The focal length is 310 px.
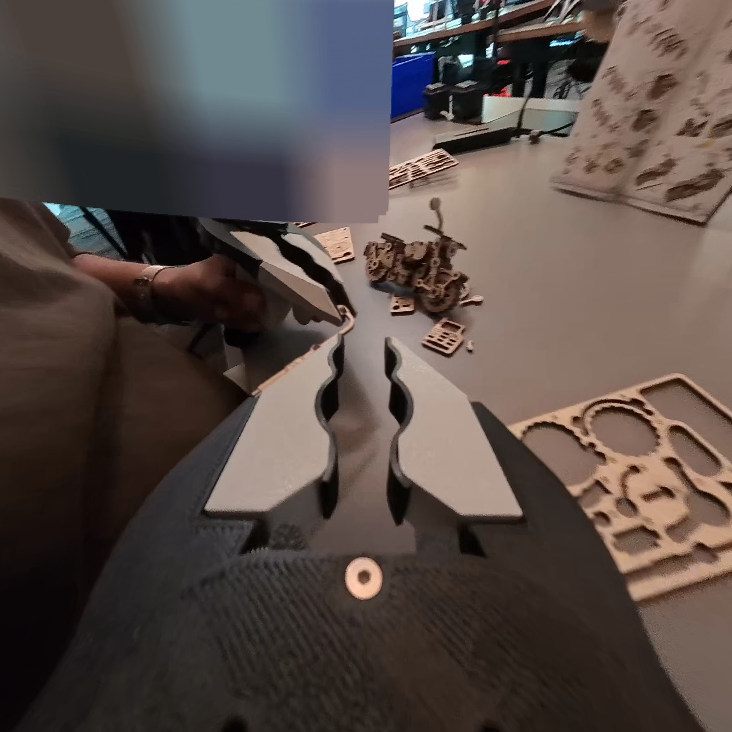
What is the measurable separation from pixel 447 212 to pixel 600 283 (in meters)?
0.219

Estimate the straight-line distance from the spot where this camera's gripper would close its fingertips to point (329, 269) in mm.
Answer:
93

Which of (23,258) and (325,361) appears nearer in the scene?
(325,361)

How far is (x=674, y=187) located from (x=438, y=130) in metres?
0.538

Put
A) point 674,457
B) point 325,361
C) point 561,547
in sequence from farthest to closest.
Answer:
point 674,457
point 325,361
point 561,547

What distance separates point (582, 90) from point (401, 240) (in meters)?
2.368

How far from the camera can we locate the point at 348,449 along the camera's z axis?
0.686 ft

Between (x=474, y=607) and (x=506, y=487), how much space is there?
2.8cm

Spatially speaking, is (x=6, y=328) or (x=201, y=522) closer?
(x=201, y=522)

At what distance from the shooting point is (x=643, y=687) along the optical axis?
0.138 feet

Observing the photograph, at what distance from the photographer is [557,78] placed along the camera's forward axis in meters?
2.170

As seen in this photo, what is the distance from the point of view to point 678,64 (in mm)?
281

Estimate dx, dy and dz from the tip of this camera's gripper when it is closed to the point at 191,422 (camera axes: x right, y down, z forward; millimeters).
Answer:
(-126, 55, 69)

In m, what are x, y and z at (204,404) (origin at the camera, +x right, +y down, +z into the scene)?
(-0.126, 0.030, 0.239)

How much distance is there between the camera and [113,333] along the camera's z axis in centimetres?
20.7

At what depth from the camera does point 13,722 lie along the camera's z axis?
0.372ft

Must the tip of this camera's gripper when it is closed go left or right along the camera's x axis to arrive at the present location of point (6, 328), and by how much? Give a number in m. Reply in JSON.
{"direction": "left", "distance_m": 0.161}

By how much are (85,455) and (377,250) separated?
284 millimetres

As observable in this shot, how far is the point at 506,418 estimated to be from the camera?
20.0 centimetres

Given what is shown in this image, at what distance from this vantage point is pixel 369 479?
19.2cm

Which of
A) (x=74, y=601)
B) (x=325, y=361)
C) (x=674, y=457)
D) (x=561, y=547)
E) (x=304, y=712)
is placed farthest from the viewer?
(x=674, y=457)

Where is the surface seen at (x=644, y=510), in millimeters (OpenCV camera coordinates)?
(136, 71, 150)

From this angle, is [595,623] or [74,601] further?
[74,601]

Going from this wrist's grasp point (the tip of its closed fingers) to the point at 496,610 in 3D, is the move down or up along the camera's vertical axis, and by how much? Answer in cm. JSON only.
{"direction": "down", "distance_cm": 5.1}

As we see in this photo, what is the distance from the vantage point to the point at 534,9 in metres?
1.845

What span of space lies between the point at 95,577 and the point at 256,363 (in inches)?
6.99

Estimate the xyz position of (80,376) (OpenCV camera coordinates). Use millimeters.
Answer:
(-140, 5, 151)
